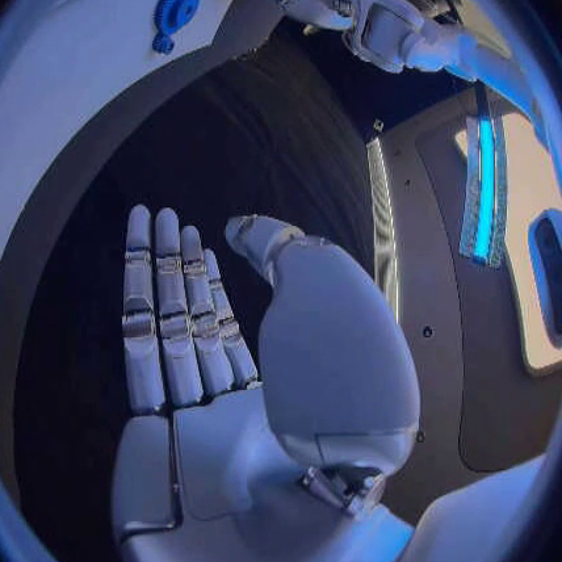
[request] Determine whether pixel (318, 107) or pixel (280, 154) is closer to the camera. Tell me briefly.
[reply] Pixel (280, 154) is closest.
[request] I'd like to know which is nearer the camera: pixel (386, 131) or pixel (385, 273). Tell me briefly.
[reply] Should be pixel (385, 273).
[request] Camera distance of pixel (251, 164)? Tell me briefly.
[reply] The depth is 82 cm.
[request] please estimate depth for pixel (380, 159)
Tell me briefly.
[reply] It's about 200 cm away.
[request] Distance of pixel (242, 103) from the lens? Tell me briefly.
[reply] Approximately 82 cm.
[request] I'd like to know the distance between pixel (386, 131) and pixel (380, 159). Tell me briefly.
[reply] My estimate is 46 cm.
